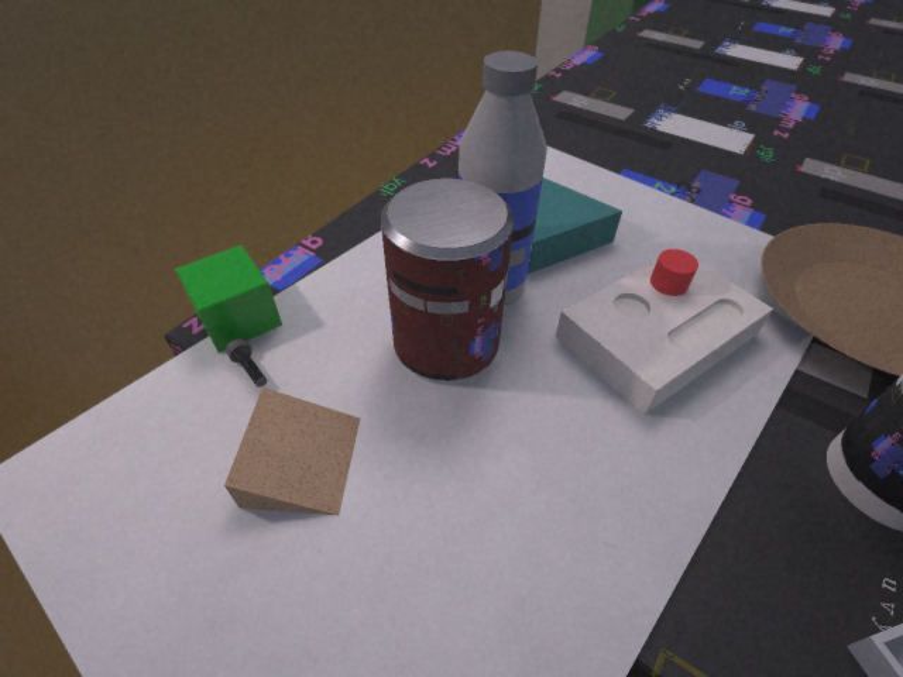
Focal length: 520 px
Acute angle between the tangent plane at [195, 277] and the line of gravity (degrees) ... 90
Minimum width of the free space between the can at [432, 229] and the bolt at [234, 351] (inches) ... 3
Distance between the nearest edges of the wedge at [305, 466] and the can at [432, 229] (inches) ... 2
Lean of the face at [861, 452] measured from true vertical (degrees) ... 0
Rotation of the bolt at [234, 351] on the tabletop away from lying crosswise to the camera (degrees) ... 51
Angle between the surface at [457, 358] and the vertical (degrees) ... 0
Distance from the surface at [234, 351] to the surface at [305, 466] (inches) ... 4
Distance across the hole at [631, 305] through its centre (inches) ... 1
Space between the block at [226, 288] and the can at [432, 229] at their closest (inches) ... 3
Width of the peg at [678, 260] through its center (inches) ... 1
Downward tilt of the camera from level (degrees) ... 48
